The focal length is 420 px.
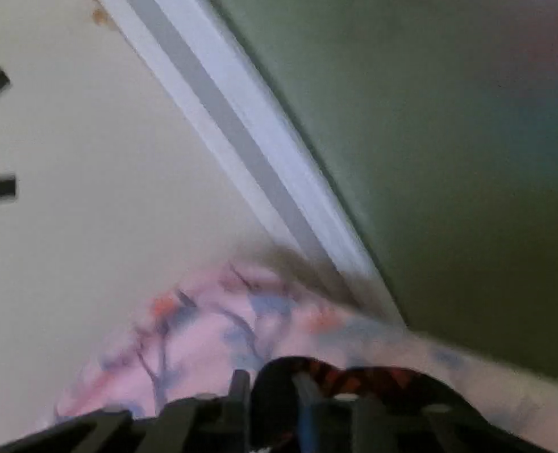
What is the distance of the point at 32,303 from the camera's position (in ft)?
1.138

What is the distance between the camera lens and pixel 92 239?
1.242 feet

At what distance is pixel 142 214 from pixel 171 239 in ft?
0.132

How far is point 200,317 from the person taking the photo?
36.7 centimetres

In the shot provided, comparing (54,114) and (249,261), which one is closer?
(54,114)

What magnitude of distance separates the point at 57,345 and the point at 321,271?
0.869 feet

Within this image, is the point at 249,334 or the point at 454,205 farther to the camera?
the point at 249,334

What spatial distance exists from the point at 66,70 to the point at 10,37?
0.070m

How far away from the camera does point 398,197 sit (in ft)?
0.854

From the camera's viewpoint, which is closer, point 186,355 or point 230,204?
point 186,355

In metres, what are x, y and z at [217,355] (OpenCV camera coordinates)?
(-0.047, 0.099, 0.313)

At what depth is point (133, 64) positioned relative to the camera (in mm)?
309

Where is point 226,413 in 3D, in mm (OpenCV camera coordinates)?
(-13, 45, 94)

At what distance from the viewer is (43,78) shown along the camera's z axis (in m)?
0.339

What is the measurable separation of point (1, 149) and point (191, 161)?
7.15 inches

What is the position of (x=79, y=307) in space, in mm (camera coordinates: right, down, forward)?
(-194, 75, 373)

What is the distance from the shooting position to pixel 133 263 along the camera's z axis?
0.402 m

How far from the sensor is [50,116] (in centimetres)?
34.8

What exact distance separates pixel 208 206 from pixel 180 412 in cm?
32.9

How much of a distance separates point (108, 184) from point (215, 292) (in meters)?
0.148

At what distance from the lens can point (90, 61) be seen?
338 millimetres
